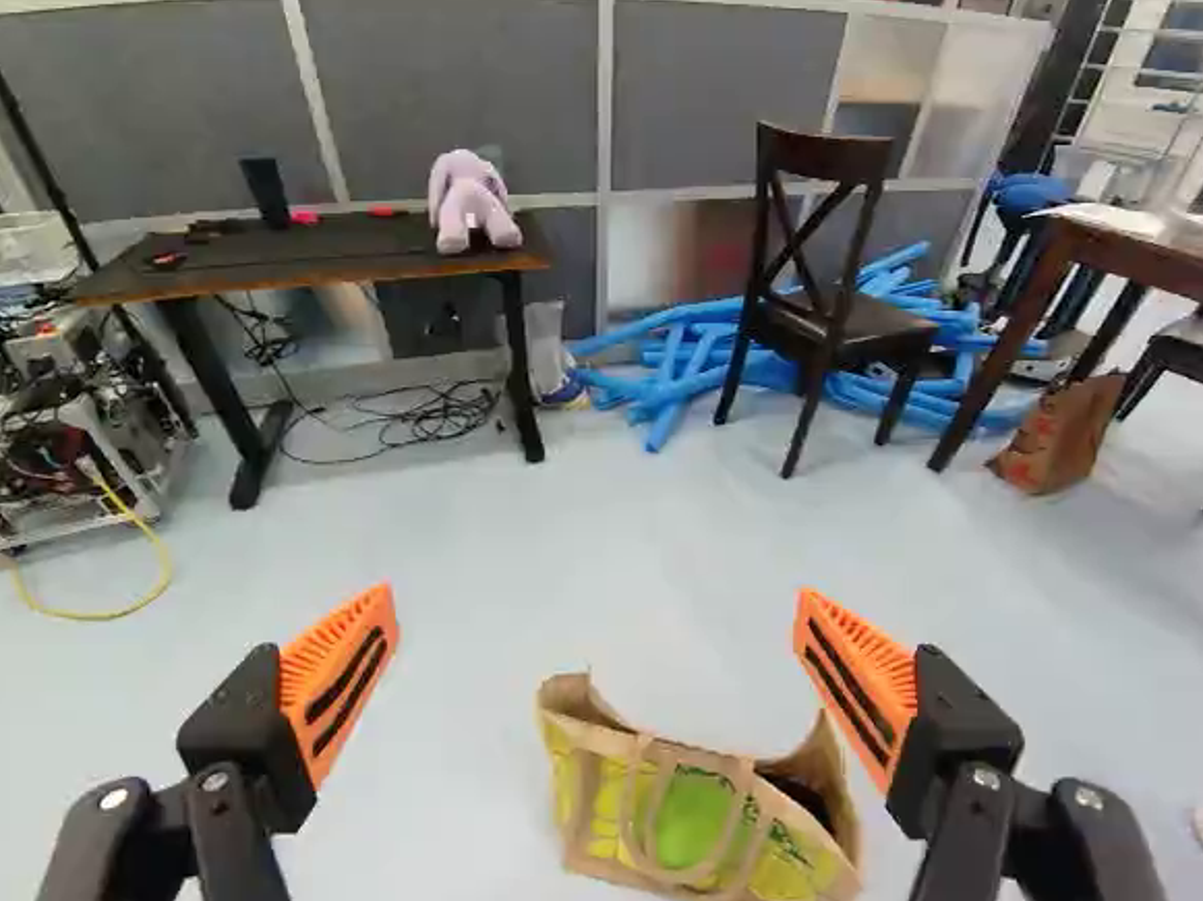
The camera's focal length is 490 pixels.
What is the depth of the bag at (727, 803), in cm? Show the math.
True size ≈ 44.6 cm
Opposite edges: (549, 775), (857, 825)
Size in the image = √((857 - 549)² + (825 - 775)²) = 312 px
Distance from the camera = focal length · true size / size in the image = 490 · 44.6 / 312 = 70.0 cm
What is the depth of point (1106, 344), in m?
1.678
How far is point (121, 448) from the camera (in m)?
1.265
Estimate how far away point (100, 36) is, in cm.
122.8
